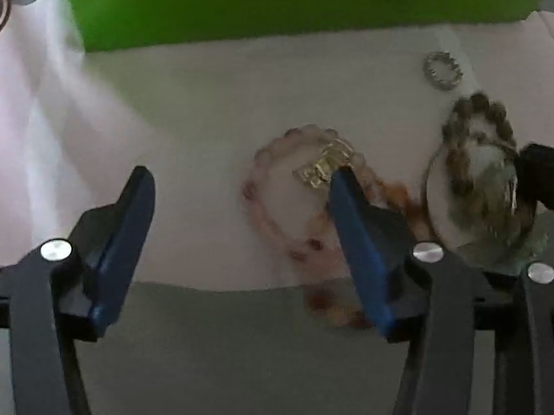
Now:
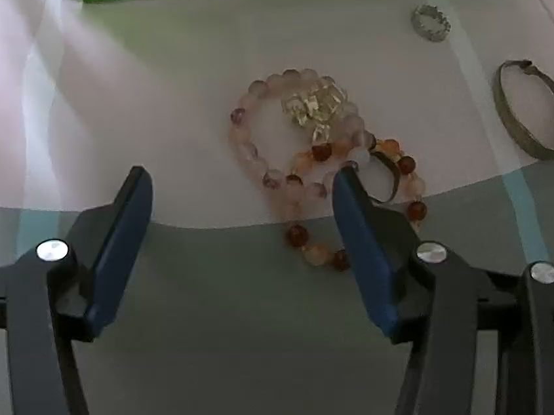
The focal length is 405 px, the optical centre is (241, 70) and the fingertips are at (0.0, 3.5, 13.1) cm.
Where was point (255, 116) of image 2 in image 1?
[267, 189]
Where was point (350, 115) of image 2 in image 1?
[360, 167]
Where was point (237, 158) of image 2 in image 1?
[255, 233]
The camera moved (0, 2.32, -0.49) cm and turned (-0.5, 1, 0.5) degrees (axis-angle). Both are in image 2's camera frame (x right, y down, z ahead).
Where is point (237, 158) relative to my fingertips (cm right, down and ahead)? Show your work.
Match in image 1: (255, 233)
Lens distortion: too large to triangulate
Depth by eye ≈ 14.8 cm
Right of the camera = (x − centre x) × depth / focal length = (237 − 241) × 14.8 / 405 = -0.1 cm
Down from the camera = (y − centre y) × depth / focal length = (158 − 70) × 14.8 / 405 = 3.2 cm
From the fingertips = (right, down, depth) − fingertips = (-0.1, 3.2, 14.8) − (0.0, 3.5, 13.1) = (-0.1, -0.3, 1.7) cm
Between the fingers? no
